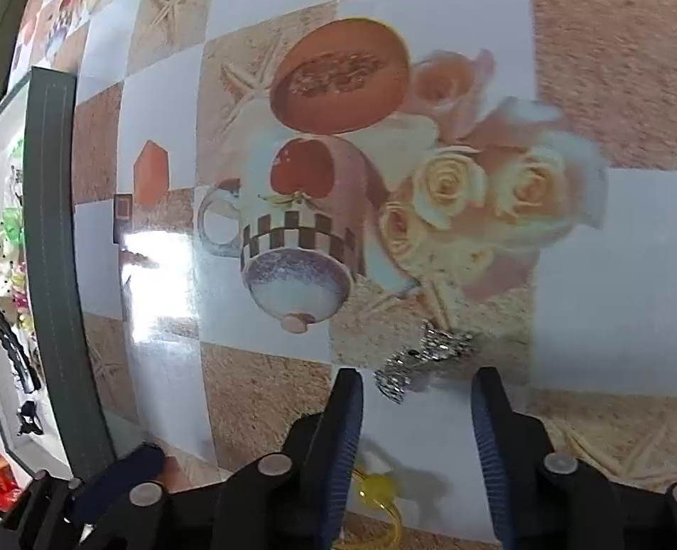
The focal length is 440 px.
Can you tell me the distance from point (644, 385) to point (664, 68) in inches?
3.60

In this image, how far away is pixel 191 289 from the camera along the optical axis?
0.599 ft

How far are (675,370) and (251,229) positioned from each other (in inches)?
5.85

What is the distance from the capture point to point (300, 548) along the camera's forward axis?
2.68 inches

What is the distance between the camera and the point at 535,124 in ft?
0.35

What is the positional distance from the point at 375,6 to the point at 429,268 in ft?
0.29

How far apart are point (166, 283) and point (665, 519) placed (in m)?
0.20

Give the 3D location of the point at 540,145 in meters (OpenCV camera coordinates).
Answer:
(0.055, -0.036, 0.108)

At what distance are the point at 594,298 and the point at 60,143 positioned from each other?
294 millimetres

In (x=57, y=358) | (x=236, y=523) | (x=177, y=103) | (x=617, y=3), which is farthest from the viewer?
(x=57, y=358)

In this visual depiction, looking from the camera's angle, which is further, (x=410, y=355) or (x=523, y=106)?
(x=410, y=355)

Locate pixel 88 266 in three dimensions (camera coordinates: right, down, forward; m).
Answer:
(-0.151, -0.005, 0.232)

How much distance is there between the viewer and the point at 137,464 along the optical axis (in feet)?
0.58

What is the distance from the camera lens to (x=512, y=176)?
11.3cm

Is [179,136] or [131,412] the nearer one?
[179,136]

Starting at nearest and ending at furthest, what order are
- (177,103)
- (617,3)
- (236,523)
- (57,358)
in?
(236,523) → (617,3) → (177,103) → (57,358)

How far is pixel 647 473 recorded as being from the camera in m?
0.10

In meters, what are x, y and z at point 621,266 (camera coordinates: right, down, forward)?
(0.075, -0.002, 0.100)

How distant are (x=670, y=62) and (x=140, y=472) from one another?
0.849 feet

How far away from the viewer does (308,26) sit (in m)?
0.14

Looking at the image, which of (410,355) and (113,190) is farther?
(113,190)

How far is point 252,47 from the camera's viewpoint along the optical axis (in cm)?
15.4

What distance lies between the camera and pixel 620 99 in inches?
3.71
